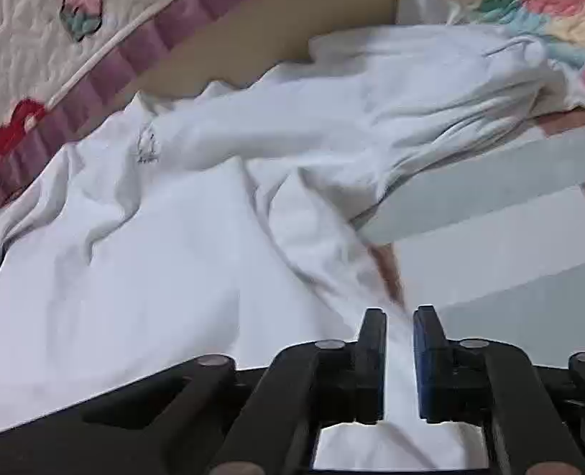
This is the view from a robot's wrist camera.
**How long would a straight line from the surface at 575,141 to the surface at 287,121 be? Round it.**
25 centimeters.

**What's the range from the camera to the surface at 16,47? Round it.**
59 centimeters.

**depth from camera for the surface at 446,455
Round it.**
23 centimeters.

